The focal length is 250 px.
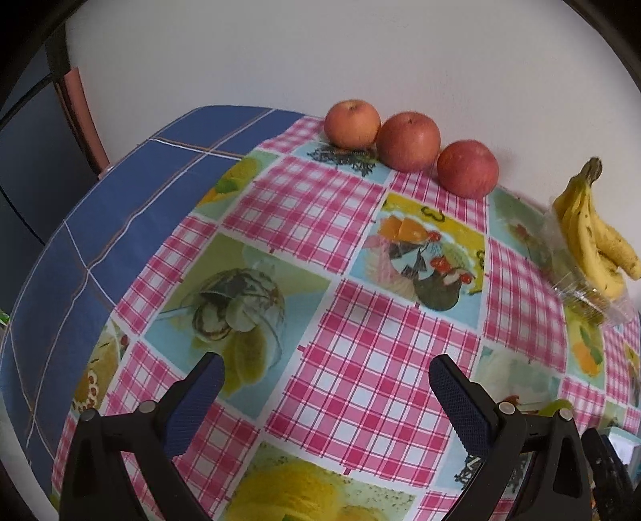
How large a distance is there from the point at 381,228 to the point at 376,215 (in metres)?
0.02

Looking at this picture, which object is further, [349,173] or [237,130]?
[237,130]

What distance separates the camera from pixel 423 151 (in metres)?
0.22

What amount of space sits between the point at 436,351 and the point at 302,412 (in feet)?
0.33

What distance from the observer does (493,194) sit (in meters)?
0.26

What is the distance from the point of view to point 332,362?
0.511 feet

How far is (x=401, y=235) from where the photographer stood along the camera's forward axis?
204 millimetres

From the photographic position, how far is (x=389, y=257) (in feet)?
0.63

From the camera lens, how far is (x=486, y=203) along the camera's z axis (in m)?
0.25

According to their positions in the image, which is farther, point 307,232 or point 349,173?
point 349,173

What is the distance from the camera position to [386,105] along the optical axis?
0.900ft

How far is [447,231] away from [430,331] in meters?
0.10

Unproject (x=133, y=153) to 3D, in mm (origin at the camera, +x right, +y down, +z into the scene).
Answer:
(-341, -229, 294)

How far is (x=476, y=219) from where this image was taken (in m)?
0.23

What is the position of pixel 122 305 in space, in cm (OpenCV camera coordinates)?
(-18.0, 2.1, 16.4)

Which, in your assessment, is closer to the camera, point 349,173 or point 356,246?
point 356,246

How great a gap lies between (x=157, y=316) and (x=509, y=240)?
357mm

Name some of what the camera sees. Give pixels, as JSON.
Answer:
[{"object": "chair", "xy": [76, 108]}]
